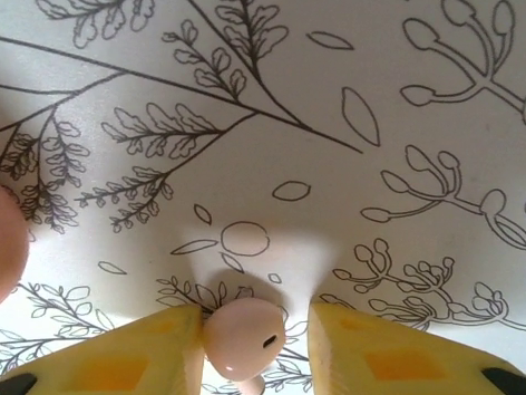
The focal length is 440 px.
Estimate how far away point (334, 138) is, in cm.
6.8
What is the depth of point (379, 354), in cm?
7.1
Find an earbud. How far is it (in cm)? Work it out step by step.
Location: (243, 334)
Opposite edges: (226, 377), (259, 299)
Span in pixels = √((259 - 226)² + (377 - 299)²) = 85 px
Physical span ≈ 1.7 cm
Depth = focal length · physical span / span in pixels = 440 · 1.7 / 85 = 8.8 cm
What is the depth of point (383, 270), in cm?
8.4
